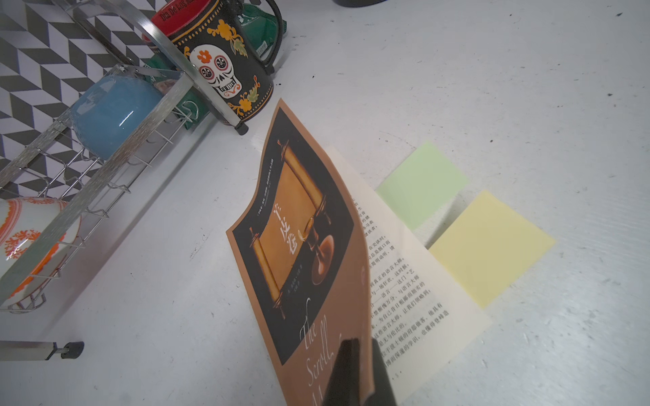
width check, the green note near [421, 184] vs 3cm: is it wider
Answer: Yes
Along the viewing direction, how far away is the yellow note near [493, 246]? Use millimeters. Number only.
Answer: 167
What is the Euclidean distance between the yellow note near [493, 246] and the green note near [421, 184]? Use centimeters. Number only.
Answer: 6.9
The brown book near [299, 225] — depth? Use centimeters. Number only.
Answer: 19.2
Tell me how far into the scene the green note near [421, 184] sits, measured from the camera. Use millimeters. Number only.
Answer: 202
